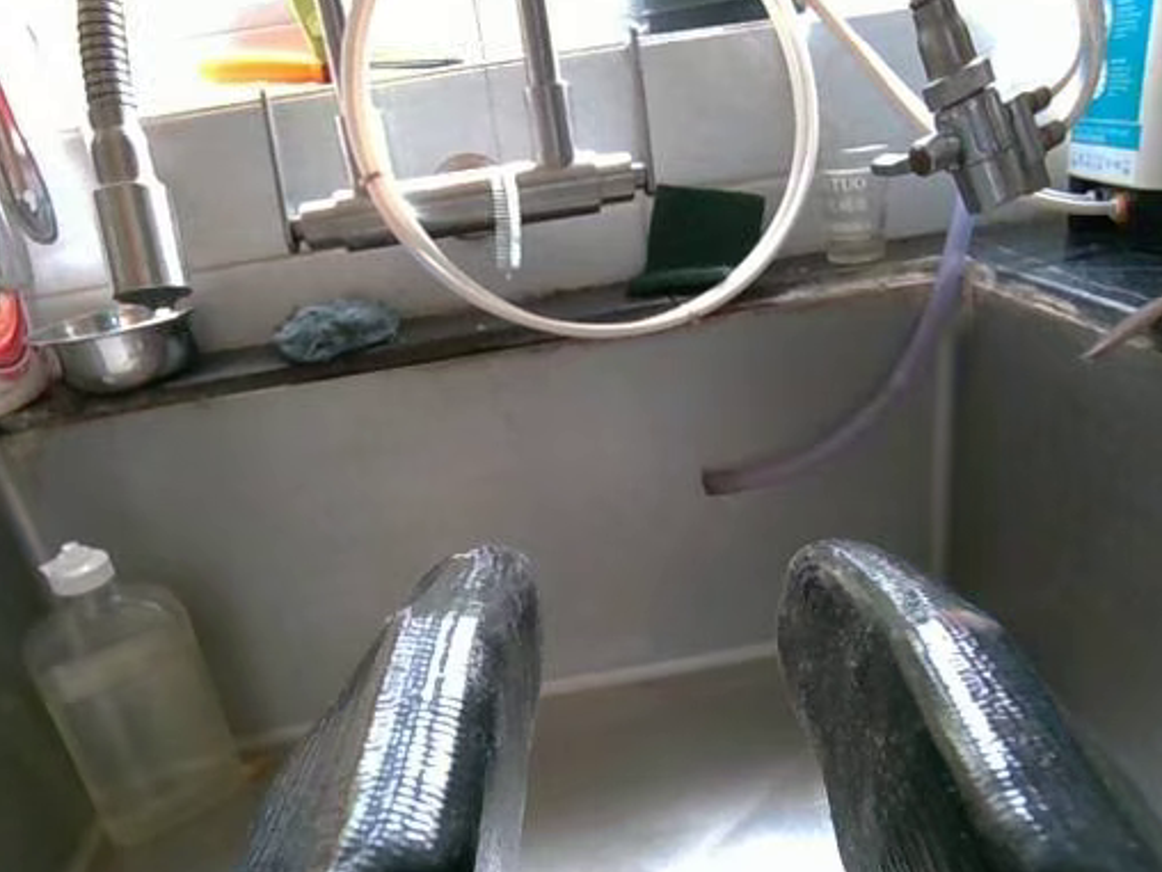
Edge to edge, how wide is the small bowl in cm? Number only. 6.6
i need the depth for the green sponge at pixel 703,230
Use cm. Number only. 51.2
